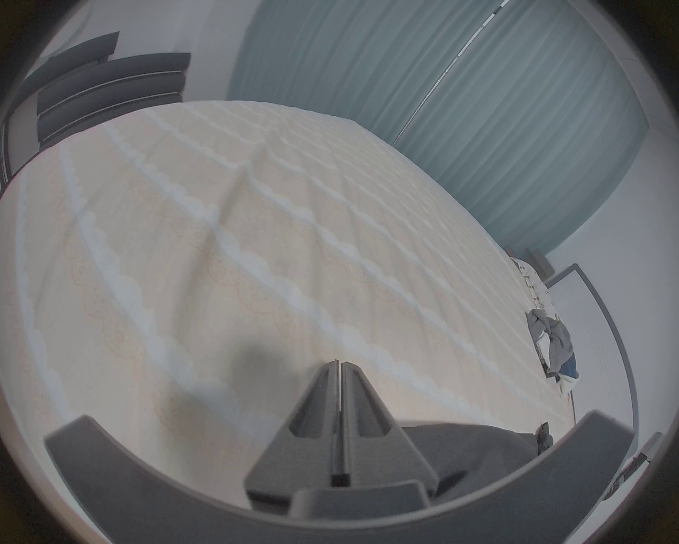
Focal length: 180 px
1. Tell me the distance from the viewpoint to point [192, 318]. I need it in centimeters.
Approximately 8.3 cm
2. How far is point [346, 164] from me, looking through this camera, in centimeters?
Approximately 32.3 cm
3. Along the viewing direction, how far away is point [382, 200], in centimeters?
Approximately 29.6 cm
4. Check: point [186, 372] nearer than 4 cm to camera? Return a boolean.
False
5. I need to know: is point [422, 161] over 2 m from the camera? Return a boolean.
False
